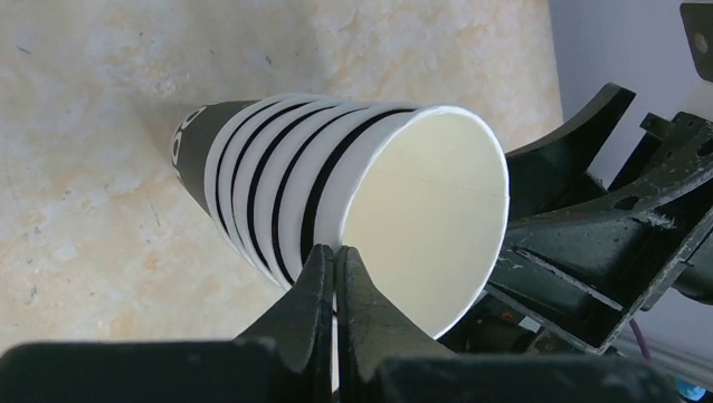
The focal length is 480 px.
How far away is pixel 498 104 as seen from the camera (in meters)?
0.545

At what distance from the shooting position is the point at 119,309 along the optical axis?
32.2 centimetres

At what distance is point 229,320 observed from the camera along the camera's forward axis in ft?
1.240

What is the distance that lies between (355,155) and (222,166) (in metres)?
0.086

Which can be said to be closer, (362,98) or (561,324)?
(561,324)

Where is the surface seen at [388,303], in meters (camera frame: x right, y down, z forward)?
(0.006, 0.021, 0.099)

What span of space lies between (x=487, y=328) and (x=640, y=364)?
549mm

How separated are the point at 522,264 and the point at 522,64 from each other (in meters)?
0.410

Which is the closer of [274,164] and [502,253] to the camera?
[274,164]

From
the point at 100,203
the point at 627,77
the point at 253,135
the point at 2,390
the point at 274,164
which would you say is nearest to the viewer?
the point at 2,390

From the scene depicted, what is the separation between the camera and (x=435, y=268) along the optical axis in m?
0.205

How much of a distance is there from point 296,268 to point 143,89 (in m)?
0.209

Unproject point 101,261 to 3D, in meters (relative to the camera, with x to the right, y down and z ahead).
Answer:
(-0.168, 0.040, 0.309)

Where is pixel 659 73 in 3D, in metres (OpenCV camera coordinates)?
(0.363, -0.154, 0.587)

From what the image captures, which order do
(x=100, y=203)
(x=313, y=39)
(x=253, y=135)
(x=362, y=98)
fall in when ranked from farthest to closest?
1. (x=362, y=98)
2. (x=313, y=39)
3. (x=100, y=203)
4. (x=253, y=135)

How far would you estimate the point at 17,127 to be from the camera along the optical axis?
0.268 metres

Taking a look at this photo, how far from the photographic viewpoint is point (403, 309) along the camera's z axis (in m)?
0.198

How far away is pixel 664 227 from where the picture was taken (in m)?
0.192

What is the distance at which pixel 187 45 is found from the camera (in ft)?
1.050

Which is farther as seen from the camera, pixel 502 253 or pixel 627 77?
pixel 627 77

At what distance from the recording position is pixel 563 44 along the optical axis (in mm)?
601

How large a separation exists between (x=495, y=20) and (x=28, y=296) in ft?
1.599

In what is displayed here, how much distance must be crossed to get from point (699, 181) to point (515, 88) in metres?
0.404
